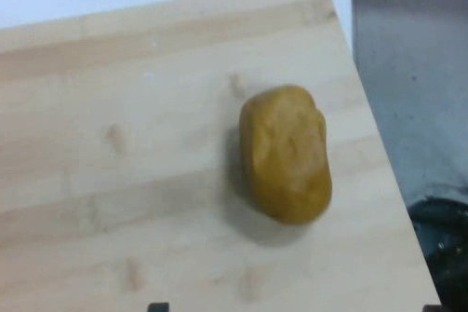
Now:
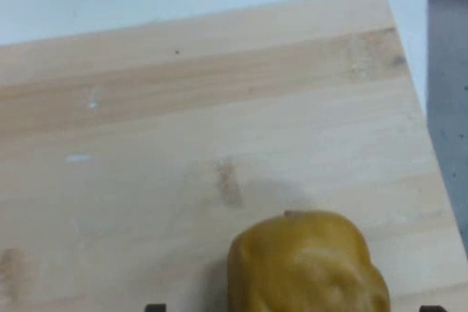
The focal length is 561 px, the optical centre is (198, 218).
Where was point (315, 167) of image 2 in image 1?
[286, 74]
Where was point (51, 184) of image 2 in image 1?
[134, 89]
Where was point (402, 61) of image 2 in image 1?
[334, 14]
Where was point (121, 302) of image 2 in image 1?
[179, 151]
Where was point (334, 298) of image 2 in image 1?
[297, 123]
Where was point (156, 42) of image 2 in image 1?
[189, 8]
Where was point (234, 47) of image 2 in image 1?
[234, 9]
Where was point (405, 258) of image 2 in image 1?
[340, 122]
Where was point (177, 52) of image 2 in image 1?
[201, 13]
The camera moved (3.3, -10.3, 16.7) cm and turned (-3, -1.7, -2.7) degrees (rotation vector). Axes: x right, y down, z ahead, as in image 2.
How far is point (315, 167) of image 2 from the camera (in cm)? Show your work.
Same point in image 1: (286, 74)
Lens distortion: small
Without the rotation = (286, 74) rotated by (3, 1.7, 2.7) degrees = (312, 46)
Parallax in y = 46 - 167 = -121 px
Pixels from centre = 46 - 218 = -172 px
Depth = (focal length · move down - pixels from centre · move ahead) / parallax = (561 · (-10.3) - (-172) · 16.7) / (-121) = (-5778.3 - (-2872.4)) / (-121) = -2905.9 / (-121) = 24.0 cm
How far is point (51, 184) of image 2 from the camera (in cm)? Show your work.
Same point in image 1: (134, 89)
Lens distortion: small
Without the rotation = (134, 89) rotated by (3, 1.7, 2.7) degrees = (157, 56)
Parallax in y = 56 - 184 = -128 px
Pixels from centre = 56 - 218 = -162 px
Depth = (focal length · move down - pixels from centre · move ahead) / parallax = (561 · (-10.3) - (-162) · 16.7) / (-128) = (-5778.3 - (-2705.4)) / (-128) = -3072.9 / (-128) = 24.0 cm
